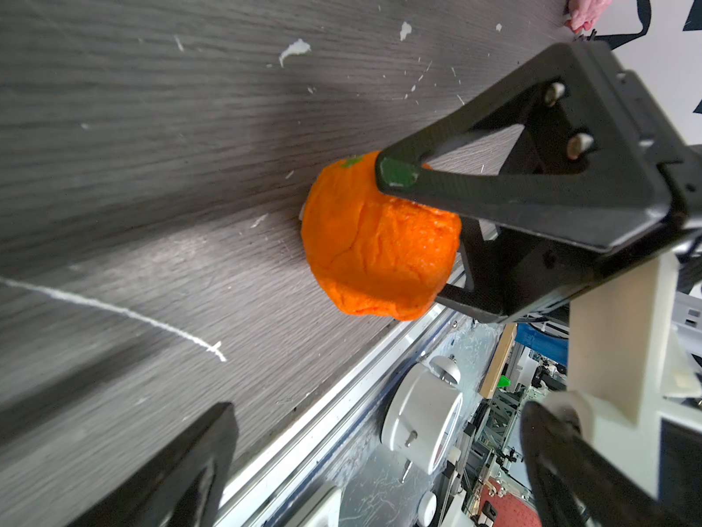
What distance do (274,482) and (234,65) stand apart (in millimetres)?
215

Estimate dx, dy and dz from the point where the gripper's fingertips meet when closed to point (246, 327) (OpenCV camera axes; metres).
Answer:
(-0.054, -0.020, 0.042)

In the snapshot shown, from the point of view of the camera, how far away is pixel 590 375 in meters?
0.109

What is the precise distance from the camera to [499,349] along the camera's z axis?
2.432ft

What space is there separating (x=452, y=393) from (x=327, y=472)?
124 millimetres

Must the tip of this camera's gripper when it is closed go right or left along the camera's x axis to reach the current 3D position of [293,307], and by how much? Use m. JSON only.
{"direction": "left", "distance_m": 0.036}

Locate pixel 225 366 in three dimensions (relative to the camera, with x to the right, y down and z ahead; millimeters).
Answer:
(-56, 43, 138)

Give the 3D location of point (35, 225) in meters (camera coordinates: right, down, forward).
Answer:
(-0.079, -0.009, 0.079)

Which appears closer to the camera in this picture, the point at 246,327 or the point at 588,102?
the point at 588,102

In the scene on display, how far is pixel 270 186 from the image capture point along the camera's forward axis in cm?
12.3

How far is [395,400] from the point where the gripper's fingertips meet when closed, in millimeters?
191

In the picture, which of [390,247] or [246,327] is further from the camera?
[246,327]

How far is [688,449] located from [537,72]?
11.8 cm

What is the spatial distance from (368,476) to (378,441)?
40 millimetres

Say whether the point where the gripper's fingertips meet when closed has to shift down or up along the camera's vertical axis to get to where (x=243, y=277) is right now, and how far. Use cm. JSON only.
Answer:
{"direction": "up", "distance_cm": 4.2}

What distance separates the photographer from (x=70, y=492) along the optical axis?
0.107 meters

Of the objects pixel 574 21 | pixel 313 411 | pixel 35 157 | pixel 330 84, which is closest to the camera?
pixel 35 157

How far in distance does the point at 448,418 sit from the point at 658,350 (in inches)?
7.69

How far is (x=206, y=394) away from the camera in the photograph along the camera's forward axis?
0.443ft

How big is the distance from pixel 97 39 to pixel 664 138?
0.154m

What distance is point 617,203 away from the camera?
0.246ft

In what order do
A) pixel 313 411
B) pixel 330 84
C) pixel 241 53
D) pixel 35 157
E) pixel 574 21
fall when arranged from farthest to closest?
pixel 574 21, pixel 313 411, pixel 330 84, pixel 241 53, pixel 35 157

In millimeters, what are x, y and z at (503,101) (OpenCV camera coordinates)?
(54, -53, 98)

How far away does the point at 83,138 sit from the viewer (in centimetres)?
7.9

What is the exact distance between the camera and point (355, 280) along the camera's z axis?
113 mm

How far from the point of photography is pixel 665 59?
437 mm

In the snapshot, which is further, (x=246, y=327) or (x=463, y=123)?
(x=246, y=327)
